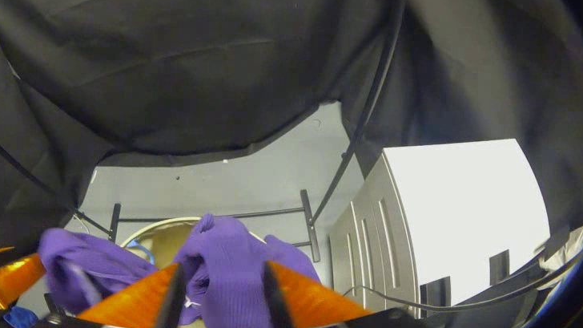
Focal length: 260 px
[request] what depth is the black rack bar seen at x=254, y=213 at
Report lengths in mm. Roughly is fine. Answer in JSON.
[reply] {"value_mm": 1043}
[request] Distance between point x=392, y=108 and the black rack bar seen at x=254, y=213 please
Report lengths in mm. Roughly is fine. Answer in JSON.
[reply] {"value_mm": 886}
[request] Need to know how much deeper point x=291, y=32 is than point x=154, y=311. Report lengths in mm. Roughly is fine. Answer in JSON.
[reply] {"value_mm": 857}
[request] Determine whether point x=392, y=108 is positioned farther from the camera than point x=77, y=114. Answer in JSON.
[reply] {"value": true}
